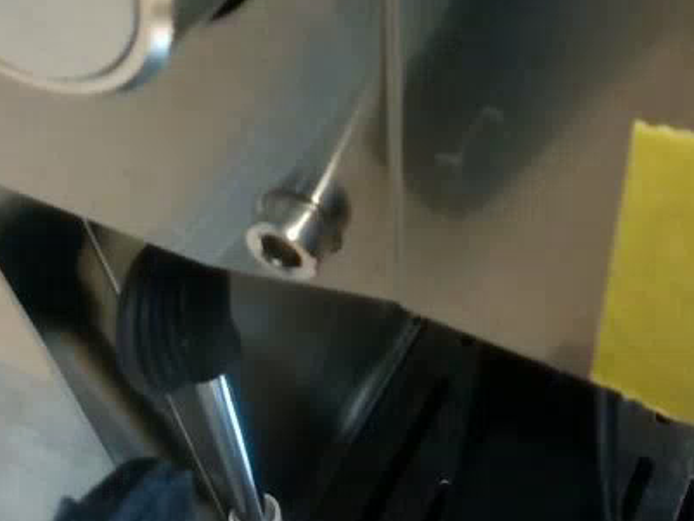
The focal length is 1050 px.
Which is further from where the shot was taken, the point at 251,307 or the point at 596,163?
the point at 251,307

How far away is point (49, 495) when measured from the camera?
0.251m

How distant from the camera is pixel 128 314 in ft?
0.541

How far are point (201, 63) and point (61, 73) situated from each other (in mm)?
17

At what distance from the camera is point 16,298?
0.549ft

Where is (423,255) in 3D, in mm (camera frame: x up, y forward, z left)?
(1, 113, -8)

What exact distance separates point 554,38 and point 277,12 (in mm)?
26

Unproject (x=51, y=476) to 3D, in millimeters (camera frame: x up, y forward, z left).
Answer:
(-48, 238, 66)

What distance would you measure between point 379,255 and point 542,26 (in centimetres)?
3.8

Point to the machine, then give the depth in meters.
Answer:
(546, 70), 0.088 meters

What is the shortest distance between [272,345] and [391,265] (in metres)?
0.128

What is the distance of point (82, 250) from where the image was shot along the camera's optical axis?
0.541 ft

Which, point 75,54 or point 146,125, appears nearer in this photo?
point 75,54

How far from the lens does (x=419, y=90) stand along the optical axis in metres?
0.097

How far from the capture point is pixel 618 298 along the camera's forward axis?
0.339 ft

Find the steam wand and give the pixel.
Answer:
(217, 433)

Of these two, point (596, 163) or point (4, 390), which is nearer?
point (596, 163)

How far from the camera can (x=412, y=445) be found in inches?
11.82

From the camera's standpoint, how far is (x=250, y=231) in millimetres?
119
